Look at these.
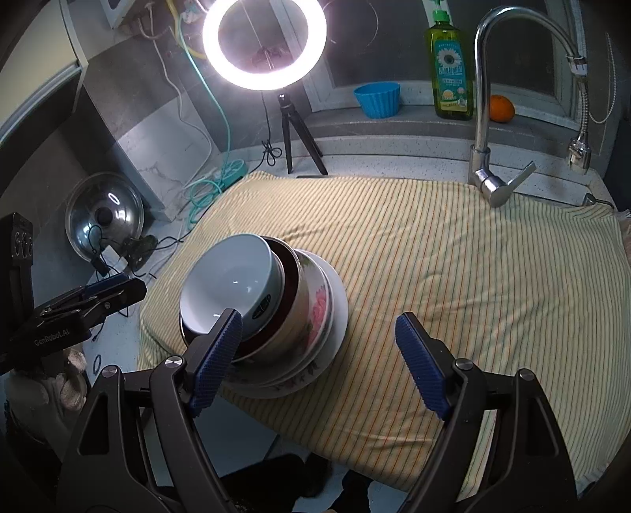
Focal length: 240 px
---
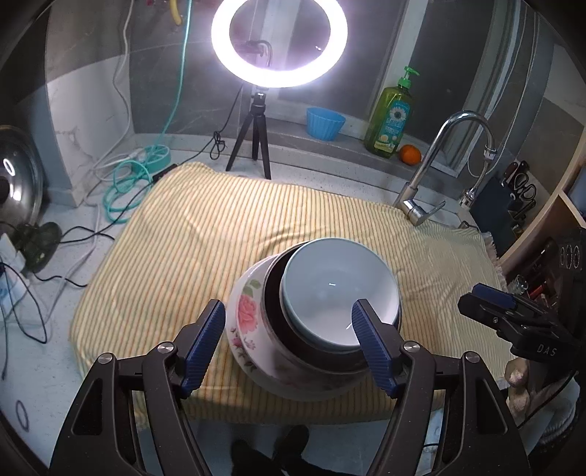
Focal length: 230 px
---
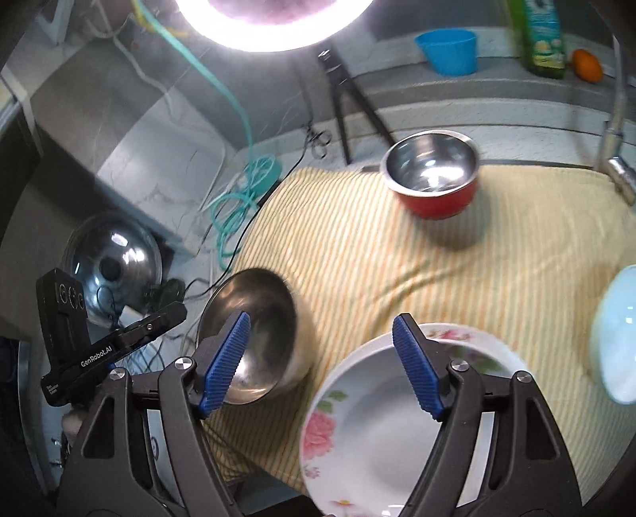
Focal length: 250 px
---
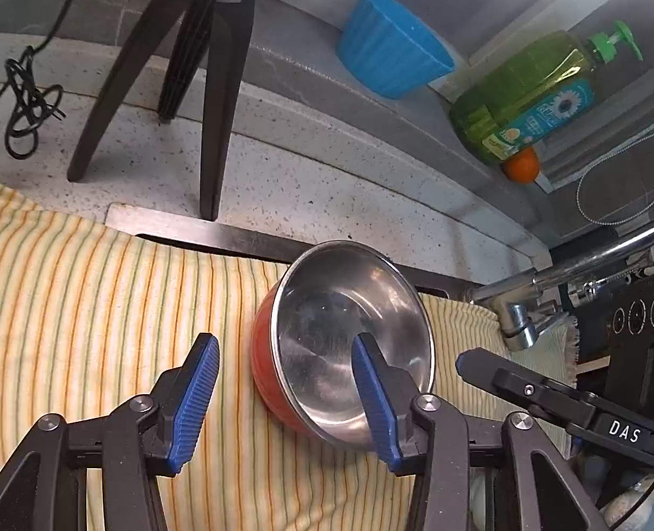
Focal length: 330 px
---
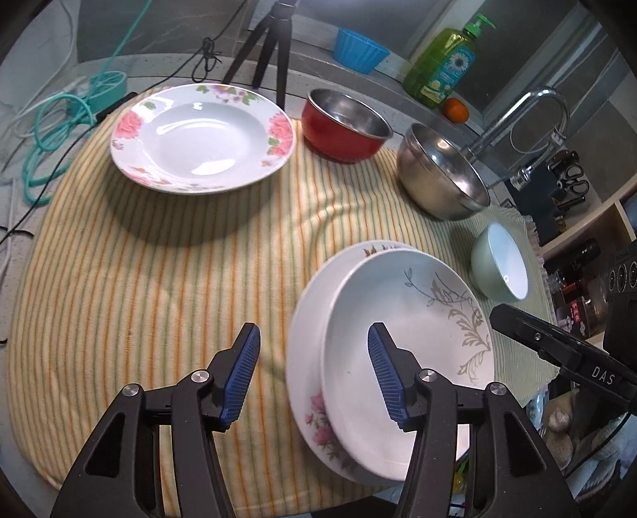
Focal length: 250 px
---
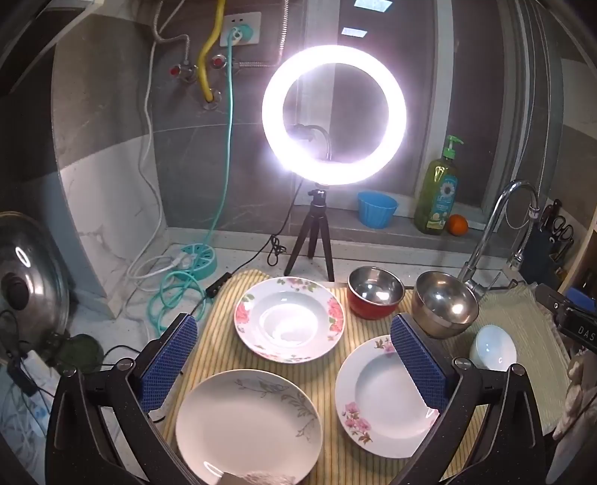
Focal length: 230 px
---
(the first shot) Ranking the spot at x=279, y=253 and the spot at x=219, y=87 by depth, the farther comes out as the spot at x=219, y=87.
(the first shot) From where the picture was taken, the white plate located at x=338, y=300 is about 0.27 m away.
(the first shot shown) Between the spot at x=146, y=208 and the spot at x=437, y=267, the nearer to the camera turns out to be the spot at x=437, y=267.
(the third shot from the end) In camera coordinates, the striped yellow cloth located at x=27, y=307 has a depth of 0.11 m.
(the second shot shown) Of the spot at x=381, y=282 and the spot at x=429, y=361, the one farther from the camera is the spot at x=381, y=282.
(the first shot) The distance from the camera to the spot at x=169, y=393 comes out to 0.05 m.
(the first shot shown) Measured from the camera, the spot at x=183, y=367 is 0.07 m away.
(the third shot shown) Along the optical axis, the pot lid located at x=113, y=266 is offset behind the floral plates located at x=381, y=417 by 0.30 m.
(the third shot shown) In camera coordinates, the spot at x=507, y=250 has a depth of 0.19 m.
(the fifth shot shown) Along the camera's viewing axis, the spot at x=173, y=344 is 0.13 m out.
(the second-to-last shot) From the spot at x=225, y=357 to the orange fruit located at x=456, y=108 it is 0.65 m.
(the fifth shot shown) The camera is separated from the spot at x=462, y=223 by 0.34 m.
